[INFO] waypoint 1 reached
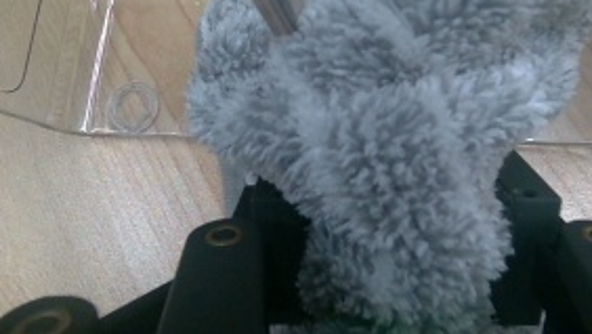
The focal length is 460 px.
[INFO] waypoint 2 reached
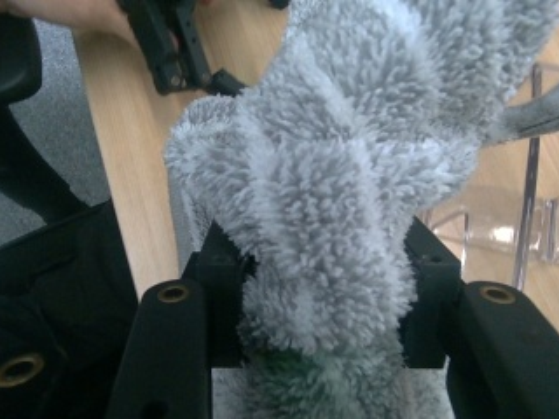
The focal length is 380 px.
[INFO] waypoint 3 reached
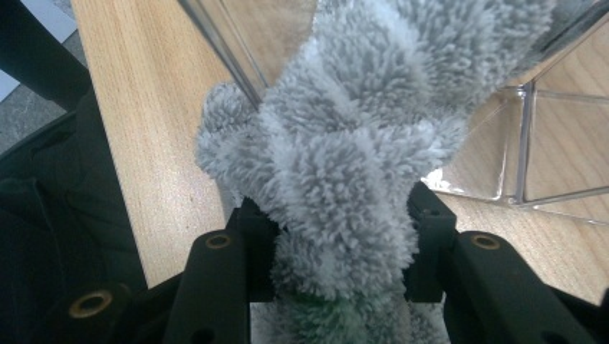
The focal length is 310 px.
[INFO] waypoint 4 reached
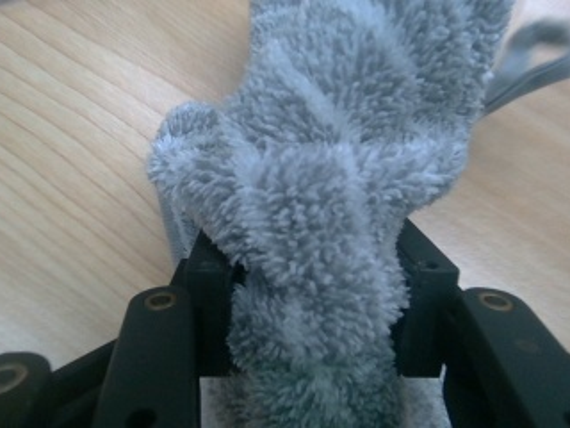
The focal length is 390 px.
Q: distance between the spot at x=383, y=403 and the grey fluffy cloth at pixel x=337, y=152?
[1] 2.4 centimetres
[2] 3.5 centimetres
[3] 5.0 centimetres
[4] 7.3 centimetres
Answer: 3
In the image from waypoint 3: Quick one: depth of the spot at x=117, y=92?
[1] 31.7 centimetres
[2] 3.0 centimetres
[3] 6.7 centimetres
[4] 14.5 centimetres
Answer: 4
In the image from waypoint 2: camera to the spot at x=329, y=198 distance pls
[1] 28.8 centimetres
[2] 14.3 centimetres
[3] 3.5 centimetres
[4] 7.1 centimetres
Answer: 4
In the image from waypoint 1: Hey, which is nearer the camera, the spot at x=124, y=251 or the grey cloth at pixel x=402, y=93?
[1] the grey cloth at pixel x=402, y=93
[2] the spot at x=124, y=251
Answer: 1
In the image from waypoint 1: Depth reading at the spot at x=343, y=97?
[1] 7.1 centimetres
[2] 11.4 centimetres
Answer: 1
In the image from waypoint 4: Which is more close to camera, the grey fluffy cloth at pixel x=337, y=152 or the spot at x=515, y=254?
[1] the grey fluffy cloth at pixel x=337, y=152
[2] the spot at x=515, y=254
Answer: 1
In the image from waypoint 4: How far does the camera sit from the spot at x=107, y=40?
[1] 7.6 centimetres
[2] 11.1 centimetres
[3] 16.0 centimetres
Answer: 3
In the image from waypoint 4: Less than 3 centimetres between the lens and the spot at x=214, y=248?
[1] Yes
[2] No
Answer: 2
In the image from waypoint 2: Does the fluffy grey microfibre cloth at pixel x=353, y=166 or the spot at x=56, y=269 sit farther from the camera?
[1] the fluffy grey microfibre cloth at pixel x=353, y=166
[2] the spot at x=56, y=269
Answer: 2
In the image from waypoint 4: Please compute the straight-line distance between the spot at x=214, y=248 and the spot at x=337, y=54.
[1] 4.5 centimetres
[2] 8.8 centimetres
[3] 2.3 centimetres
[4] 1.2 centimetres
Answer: 1
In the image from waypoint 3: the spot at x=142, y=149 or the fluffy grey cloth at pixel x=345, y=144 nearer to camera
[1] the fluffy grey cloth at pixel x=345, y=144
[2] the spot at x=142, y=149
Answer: 1
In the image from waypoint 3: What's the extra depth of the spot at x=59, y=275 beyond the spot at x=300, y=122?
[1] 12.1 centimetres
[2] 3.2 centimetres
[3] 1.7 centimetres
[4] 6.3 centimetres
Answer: 1
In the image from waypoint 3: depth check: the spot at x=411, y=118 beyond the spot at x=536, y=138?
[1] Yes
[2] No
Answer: 2
